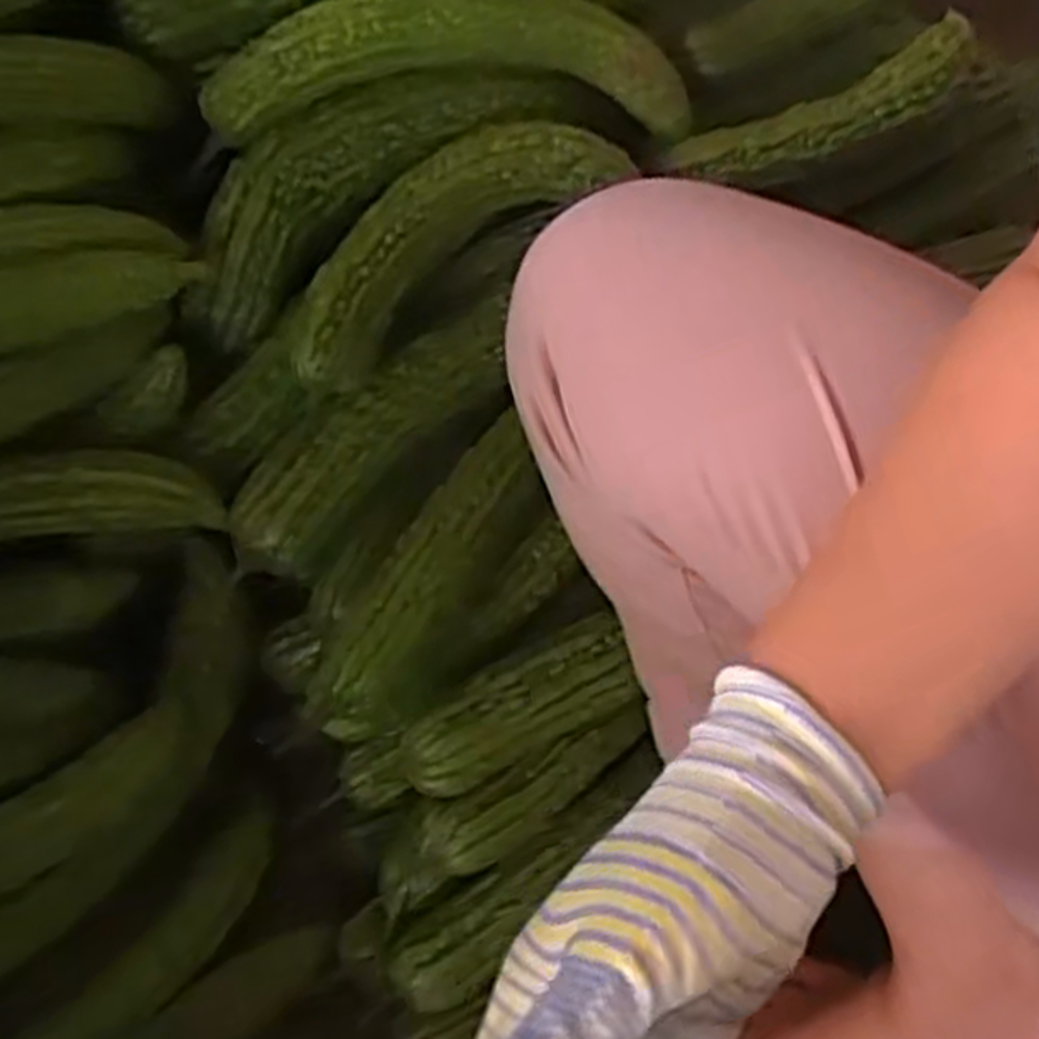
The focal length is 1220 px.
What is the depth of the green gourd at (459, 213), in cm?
61.7
